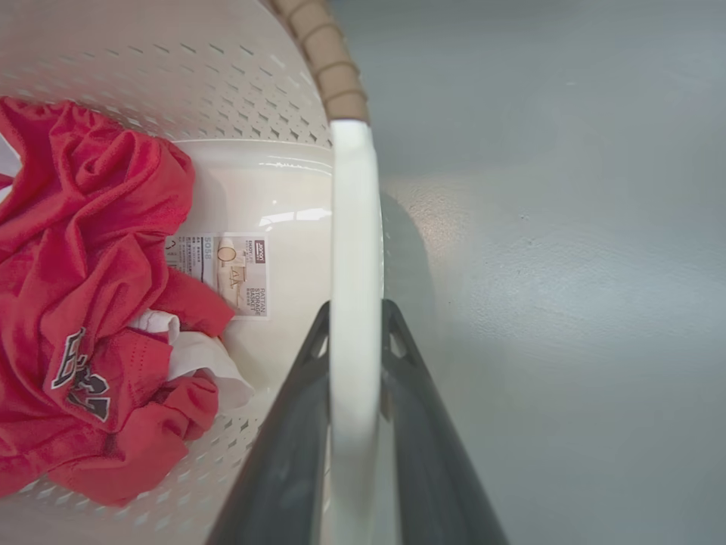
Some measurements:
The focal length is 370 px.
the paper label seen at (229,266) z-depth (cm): 25
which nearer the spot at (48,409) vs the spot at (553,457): spot at (48,409)
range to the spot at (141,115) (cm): 22
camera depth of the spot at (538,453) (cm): 21
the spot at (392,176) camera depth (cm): 23
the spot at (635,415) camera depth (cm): 19
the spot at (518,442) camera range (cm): 21
